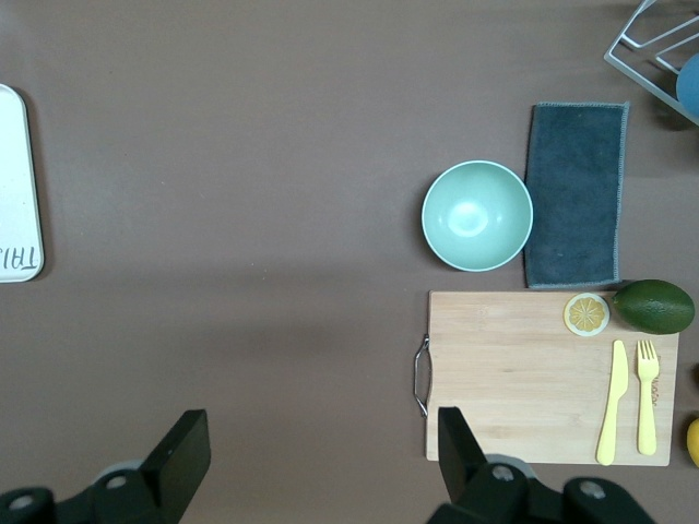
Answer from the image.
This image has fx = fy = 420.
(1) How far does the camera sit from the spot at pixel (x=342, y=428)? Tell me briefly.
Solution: About 59.1 cm from the camera.
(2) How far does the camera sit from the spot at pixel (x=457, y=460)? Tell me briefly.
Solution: About 12.0 cm from the camera.
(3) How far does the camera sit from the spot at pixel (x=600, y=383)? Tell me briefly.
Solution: About 56.3 cm from the camera.
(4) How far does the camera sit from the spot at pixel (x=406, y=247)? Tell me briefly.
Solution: About 56.5 cm from the camera.
